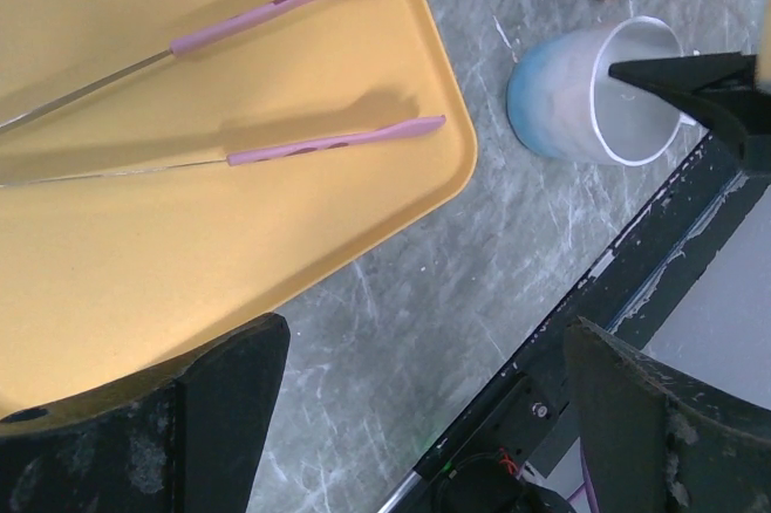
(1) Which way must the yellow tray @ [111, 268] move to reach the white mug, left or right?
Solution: right
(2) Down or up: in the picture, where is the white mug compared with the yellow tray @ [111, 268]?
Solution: up
